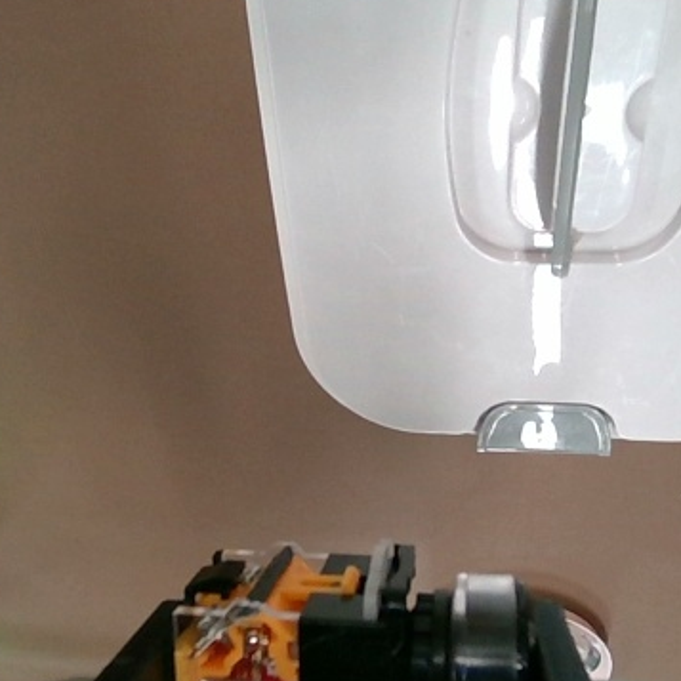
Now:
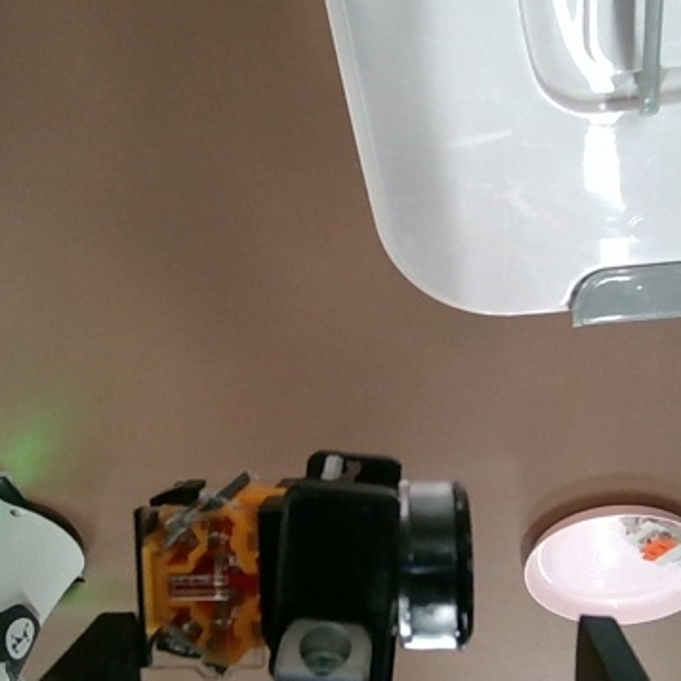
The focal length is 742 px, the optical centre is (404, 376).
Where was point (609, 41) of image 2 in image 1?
[530, 201]
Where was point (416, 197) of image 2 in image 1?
[335, 314]
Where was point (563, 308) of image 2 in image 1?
[470, 431]
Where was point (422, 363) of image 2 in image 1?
[340, 445]
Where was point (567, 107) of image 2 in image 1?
[485, 253]
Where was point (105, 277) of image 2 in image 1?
[27, 324]
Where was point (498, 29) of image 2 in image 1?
[426, 176]
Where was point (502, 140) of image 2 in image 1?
[422, 274]
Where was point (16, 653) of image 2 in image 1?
out of view
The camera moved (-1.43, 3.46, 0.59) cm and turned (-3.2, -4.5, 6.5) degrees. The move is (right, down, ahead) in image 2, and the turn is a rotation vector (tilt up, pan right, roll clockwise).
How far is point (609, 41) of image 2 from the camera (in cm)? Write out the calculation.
Same point in image 1: (530, 201)
Lens distortion: small
Without the rotation = (530, 201) rotated by (3.2, 4.5, -6.5) degrees = (569, 137)
Disparity in y = 137 − 41 = 96 px
Pixels from centre = 137 − 376 = -239 px
Depth = (focal length × move down − pixels from centre × move ahead) ÷ disparity = (742 × 3.46 − (-239) × 0.59) ÷ 96 = (2567.32 − (-141.01)) ÷ 96 = 2708.33 ÷ 96 = 28.2 cm
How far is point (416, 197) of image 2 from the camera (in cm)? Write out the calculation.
Same point in image 1: (335, 314)
Lens distortion: small
Without the rotation = (335, 314) rotated by (3.2, 4.5, -6.5) degrees = (384, 277)
Disparity in y = 277 − 197 = 80 px
Pixels from centre = 277 − 376 = -99 px
Depth = (focal length × move down − pixels from centre × move ahead) ÷ disparity = (742 × 3.46 − (-99) × 0.59) ÷ 80 = (2567.32 − (-58.41)) ÷ 80 = 2625.73 ÷ 80 = 32.8 cm
